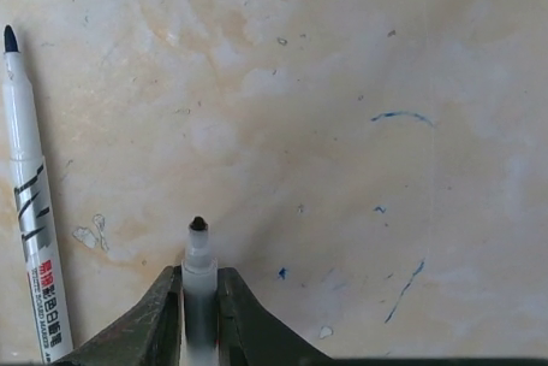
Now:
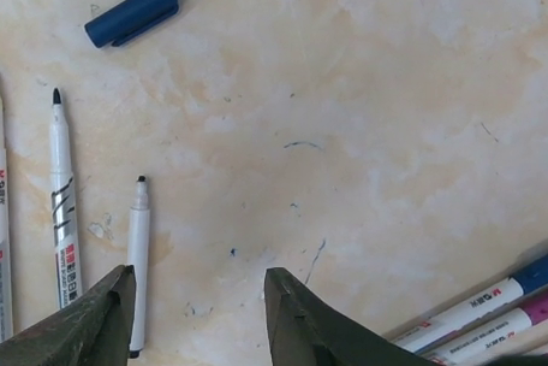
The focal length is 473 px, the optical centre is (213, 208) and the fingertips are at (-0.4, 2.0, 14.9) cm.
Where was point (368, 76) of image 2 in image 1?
out of view
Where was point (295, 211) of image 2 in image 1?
[380, 218]
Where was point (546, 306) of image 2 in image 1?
out of view
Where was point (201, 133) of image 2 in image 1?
[238, 96]
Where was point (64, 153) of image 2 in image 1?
[27, 129]
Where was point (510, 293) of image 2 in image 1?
out of view
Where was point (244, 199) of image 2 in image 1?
[303, 198]
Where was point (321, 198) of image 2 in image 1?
[424, 199]
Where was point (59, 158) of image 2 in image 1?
[20, 138]
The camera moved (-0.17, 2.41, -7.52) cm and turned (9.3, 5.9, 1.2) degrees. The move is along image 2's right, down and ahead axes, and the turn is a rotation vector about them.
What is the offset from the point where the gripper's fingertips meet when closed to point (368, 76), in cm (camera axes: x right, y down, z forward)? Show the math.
In image 1: out of view, so can't triangulate
Depth ~ 21.0 cm
Right of the camera = (x - centre x) * depth / focal length = (368 - 213) * 21.0 / 473 = 6.9 cm
Down from the camera = (y - centre y) * depth / focal length = (76 - 208) * 21.0 / 473 = -5.9 cm
From the fingertips = (right, down, depth) - fingertips = (6.9, -5.9, 21.0) - (-0.4, 2.0, 14.9) = (7.3, -7.9, 6.1) cm
Is that point where the fingertips would close? no
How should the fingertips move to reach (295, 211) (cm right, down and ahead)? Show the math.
In image 1: (380, 218)
Lens distortion: small
Without the rotation = (380, 218) rotated by (-9.3, -5.9, -1.2) degrees = (330, 291)
Shift in y = 291 - 211 = 80 px
Pixels from centre = 291 - 208 = 83 px
Depth = (focal length * move down - pixels from centre * move ahead) / shift = (473 * 2.41 - 83 * (-7.52)) / 80 = (1139.93 - (-624.16)) / 80 = 1764.09 / 80 = 22.1 cm
Right of the camera = (x - centre x) * depth / focal length = (295 - 213) * 22.1 / 473 = 3.8 cm
Down from the camera = (y - centre y) * depth / focal length = (211 - 208) * 22.1 / 473 = 0.1 cm
From the fingertips = (right, down, depth) - fingertips = (3.8, 0.1, 22.1) - (-0.4, 2.0, 14.9) = (4.2, -1.9, 7.2) cm
Is that point where the fingertips would close? no
